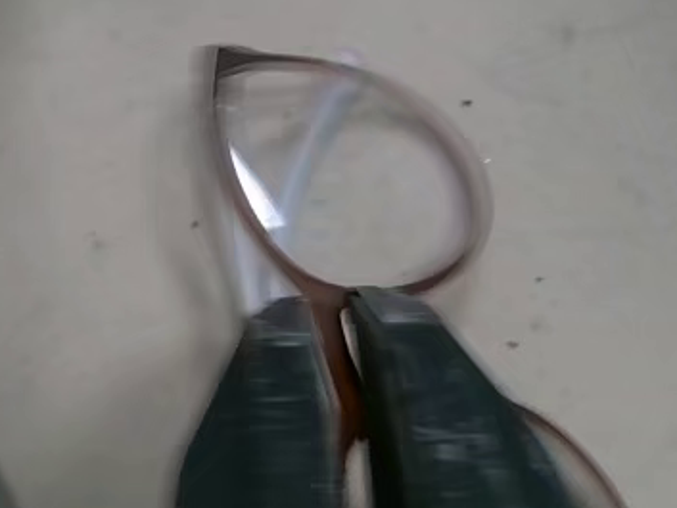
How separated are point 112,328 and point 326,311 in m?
0.040

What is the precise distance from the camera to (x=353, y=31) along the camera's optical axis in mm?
151

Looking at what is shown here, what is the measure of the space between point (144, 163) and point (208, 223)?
18 millimetres

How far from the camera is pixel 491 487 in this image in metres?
0.067

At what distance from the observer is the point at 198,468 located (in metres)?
0.067

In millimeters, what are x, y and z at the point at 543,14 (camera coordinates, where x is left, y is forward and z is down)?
(-40, 153, -48)

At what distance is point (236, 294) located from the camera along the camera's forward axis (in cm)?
12.0

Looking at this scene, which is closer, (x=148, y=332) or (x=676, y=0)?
(x=148, y=332)

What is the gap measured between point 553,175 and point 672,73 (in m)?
0.032

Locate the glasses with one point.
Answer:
(355, 173)

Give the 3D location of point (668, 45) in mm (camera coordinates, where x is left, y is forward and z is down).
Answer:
(-63, 150, -40)

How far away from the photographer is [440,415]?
0.242ft

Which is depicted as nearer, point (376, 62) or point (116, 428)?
point (116, 428)

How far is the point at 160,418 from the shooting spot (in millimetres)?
121

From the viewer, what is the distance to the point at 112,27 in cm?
15.3

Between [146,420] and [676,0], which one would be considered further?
[676,0]

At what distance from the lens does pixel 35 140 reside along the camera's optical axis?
142 millimetres

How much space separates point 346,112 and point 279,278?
4.1cm
